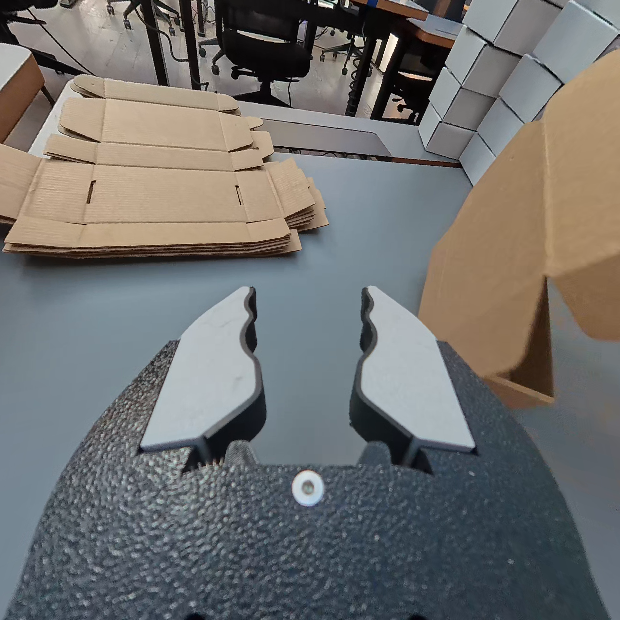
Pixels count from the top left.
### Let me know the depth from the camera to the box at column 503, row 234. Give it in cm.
17 cm

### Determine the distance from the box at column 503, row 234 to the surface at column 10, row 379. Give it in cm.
34 cm

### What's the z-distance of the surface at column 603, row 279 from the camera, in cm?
10 cm

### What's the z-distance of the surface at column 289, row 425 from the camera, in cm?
19 cm

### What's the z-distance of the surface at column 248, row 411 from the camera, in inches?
3 in

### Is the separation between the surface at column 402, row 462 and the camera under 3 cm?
no

